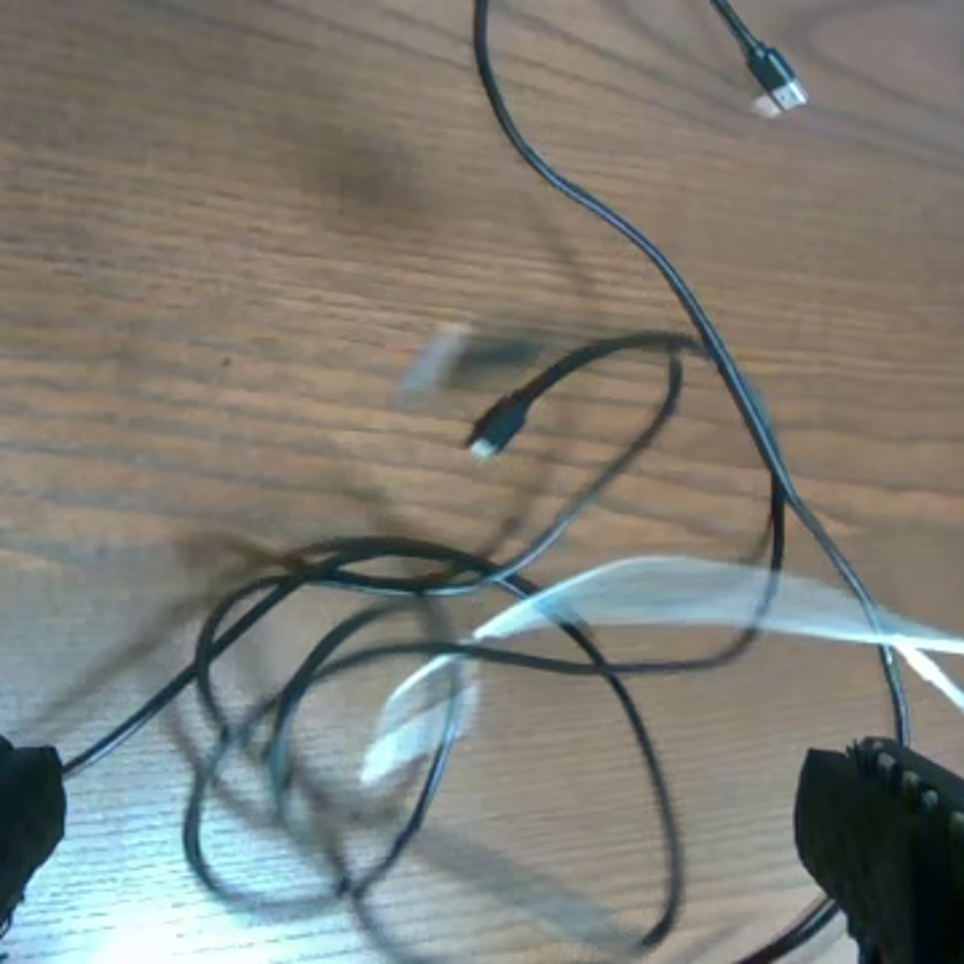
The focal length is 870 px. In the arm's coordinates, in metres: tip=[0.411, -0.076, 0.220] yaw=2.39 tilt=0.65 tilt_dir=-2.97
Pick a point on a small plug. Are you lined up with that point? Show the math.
Small plug: at (496, 427)
Going straight down, the gripper lands at: (160, 606)
Gap right in the picture ≈ 0.130 m
Gap up in the picture ≈ 0.069 m
Picture right, in the arm's axes = (cos(yaw), sin(yaw)) = (cos(2.39), sin(2.39)) = (-0.731, 0.683)
Picture up, in the arm's axes = (-sin(yaw), cos(yaw)) = (-0.683, -0.731)
Move = gap right * picture right + gap up * picture up = 0.130 * (-0.731, 0.683) + 0.069 * (-0.683, -0.731) = (-0.142, 0.038) m
Goal = tip + move = (0.411, -0.076) + (-0.142, 0.038) = (0.269, -0.038) m
Length of the move = sqrt((-0.142)^2 + 0.038^2) = 0.147 m
Lined up (within 0.02 m)? 0.147 >= 0.02, so no
